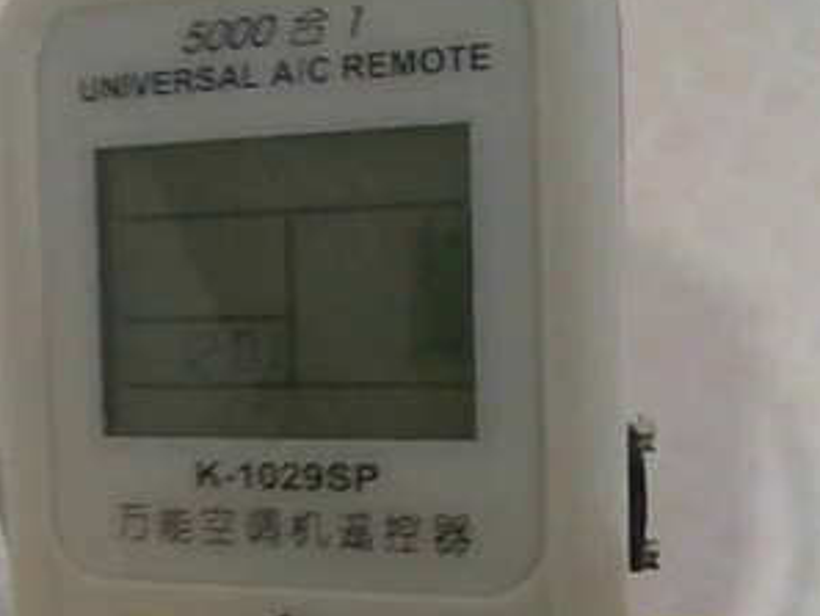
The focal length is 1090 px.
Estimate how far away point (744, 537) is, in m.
0.679
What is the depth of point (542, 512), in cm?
7.6
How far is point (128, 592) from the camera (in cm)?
8.4
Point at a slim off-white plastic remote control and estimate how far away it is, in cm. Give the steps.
Position in the image: (307, 156)
Endpoints: (10, 461), (623, 450)
Span in pixels = sqrt((623 - 10)^2 + (461 - 450)^2) = 613 px
Actual span ≈ 4.7 cm
Depth = focal length * actual span / span in pixels = 1090 * 4.7 / 613 = 8.4 cm
